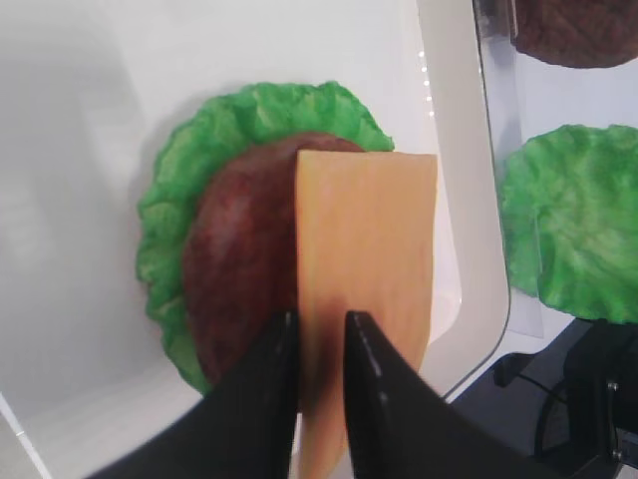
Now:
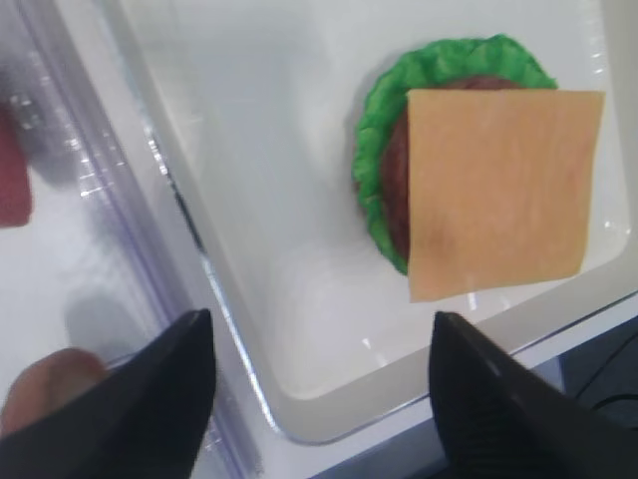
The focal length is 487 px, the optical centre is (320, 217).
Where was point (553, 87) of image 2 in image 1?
[390, 147]
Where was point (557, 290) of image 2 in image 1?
hidden
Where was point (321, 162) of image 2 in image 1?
[88, 251]
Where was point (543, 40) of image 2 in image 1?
[372, 93]
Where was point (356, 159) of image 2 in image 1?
[144, 248]
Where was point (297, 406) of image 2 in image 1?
out of view
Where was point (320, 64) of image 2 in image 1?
[80, 104]
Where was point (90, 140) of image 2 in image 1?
out of view
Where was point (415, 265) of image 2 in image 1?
hidden
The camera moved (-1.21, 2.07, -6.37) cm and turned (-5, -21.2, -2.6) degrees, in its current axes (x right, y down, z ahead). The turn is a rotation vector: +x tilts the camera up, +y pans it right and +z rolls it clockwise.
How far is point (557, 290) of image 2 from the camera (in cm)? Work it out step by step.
Same point in image 1: hidden, so can't triangulate
Estimated depth ≈ 28.8 cm
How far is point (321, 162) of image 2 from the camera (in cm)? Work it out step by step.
Same point in image 1: (88, 251)
Lens distortion: small
Without the rotation = (88, 251) rotated by (5, 21.2, 2.6) degrees = (284, 201)
Shift in y = 201 - 162 = 39 px
Pixels from centre = 201 - 217 = -16 px
Depth = (focal length * move down - pixels from centre * move ahead) / shift = (487 * 2.07 - (-16) * (-6.37)) / 39 = (1008.09 - 101.92) / 39 = 906.17 / 39 = 23.2 cm
